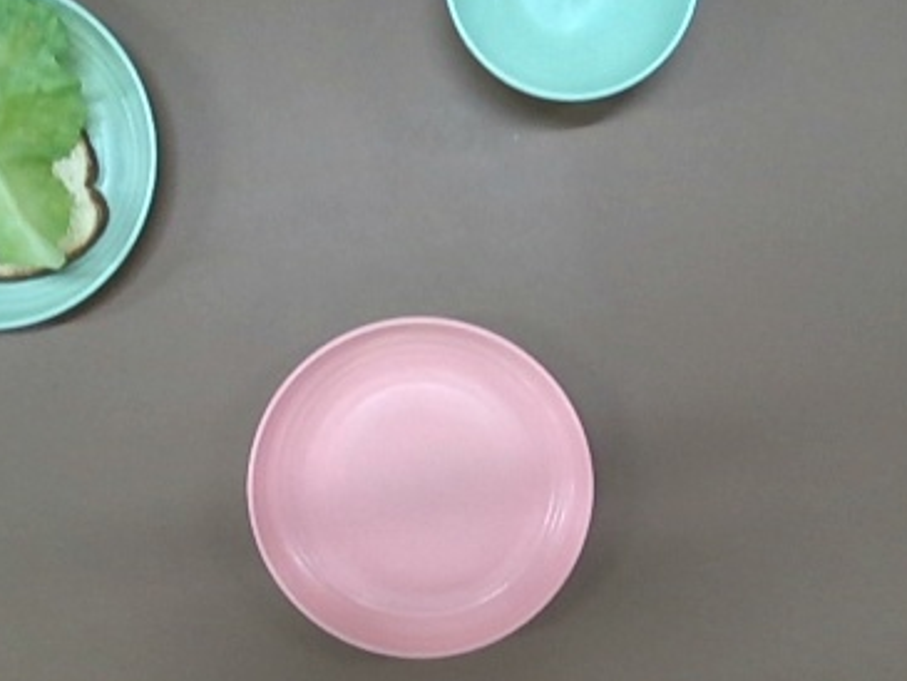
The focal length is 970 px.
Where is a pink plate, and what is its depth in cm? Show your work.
Pixel: (421, 480)
Opposite edges: (249, 488), (592, 488)
Size in pixels = 592 - 249 = 343 px
Real size ~ 19.8 cm
Distance from the camera = focal length * real size / size in pixels = 970 * 19.8 / 343 = 56.0 cm
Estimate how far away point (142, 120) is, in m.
0.547
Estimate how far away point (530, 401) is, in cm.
56.3
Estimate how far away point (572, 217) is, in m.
0.566
